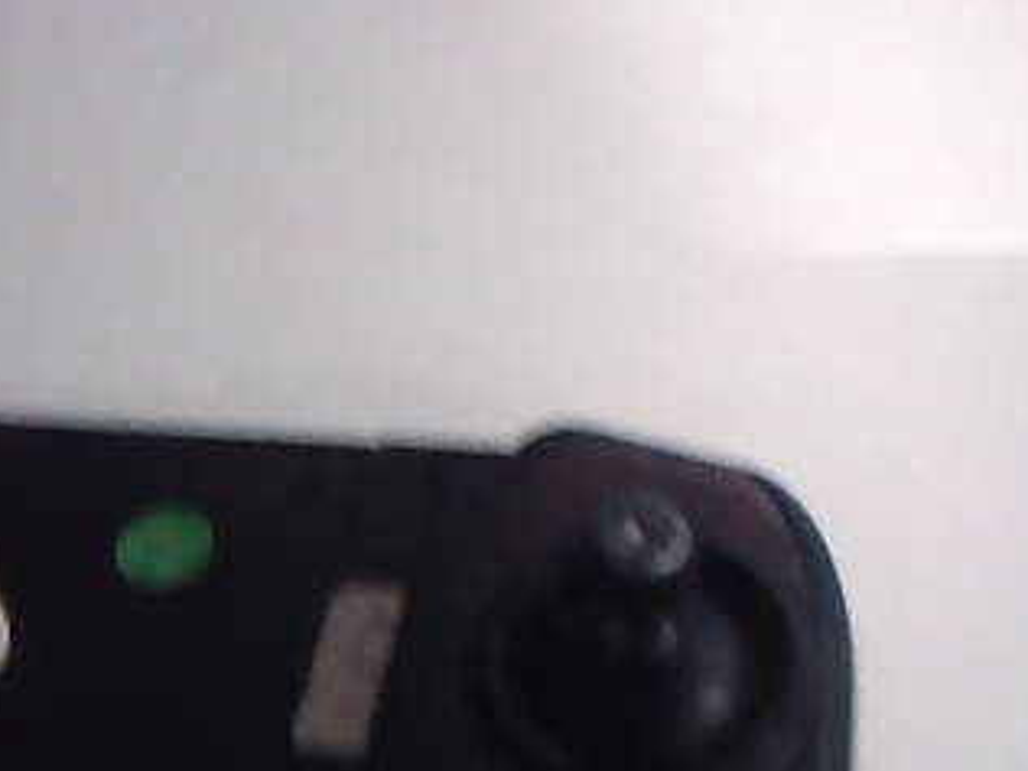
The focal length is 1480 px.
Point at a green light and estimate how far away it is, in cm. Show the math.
Pixel: (164, 544)
Opposite edges: (115, 548), (213, 548)
Size in the image = 213 - 115 = 98 px
Real size ~ 1.0 cm
Depth = focal length * real size / size in the image = 1480 * 1.0 / 98 = 15.1 cm
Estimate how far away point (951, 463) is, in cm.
20.1
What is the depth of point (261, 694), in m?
0.15
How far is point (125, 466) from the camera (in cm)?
16.5
